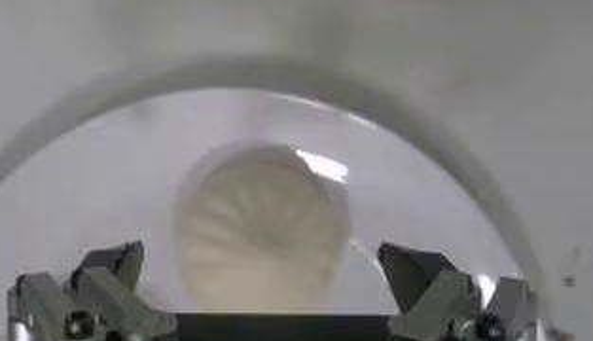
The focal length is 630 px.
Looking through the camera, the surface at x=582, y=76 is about 36 cm away.
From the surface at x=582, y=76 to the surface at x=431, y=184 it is 11 cm.
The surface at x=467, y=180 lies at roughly 35 cm from the camera.
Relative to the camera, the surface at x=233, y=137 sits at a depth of 31 cm.
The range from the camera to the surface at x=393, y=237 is 33 cm.
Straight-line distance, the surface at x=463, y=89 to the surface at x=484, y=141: 3 cm.
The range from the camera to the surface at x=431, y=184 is 33 cm.
